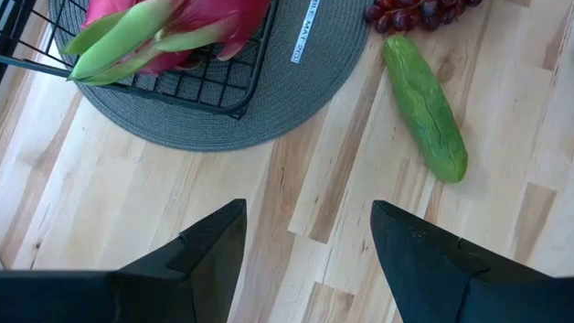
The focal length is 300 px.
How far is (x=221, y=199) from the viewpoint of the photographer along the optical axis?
0.315 meters

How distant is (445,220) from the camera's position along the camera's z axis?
0.307 metres

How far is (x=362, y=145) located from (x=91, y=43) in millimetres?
249

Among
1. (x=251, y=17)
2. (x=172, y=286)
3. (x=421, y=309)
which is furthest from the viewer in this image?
(x=251, y=17)

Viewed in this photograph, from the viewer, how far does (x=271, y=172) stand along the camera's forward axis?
0.316 metres

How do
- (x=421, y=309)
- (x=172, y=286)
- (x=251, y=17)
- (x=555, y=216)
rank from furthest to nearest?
(x=555, y=216), (x=251, y=17), (x=421, y=309), (x=172, y=286)

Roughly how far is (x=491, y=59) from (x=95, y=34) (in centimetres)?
37.3

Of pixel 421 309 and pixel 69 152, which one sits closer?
pixel 421 309

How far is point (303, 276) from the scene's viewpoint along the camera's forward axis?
0.306 meters

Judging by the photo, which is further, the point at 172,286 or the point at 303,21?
the point at 303,21

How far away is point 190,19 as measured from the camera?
207mm

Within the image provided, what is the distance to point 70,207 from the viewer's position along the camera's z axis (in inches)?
12.53

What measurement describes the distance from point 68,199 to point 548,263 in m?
0.512

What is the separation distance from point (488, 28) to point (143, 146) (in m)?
0.402

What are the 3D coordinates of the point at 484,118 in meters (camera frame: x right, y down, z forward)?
(0.213, -0.046, 0.315)

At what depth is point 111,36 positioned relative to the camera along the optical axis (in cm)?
18.5

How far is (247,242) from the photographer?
31.0cm

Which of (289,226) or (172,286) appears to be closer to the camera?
(172,286)

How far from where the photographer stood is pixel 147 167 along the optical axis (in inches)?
12.61

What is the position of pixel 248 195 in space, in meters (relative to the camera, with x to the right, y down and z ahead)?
(-0.041, 0.036, 0.315)

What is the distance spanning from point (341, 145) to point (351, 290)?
0.151 m

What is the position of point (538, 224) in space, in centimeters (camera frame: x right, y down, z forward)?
(26.2, 6.6, 30.4)

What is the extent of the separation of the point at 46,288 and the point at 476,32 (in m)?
0.407
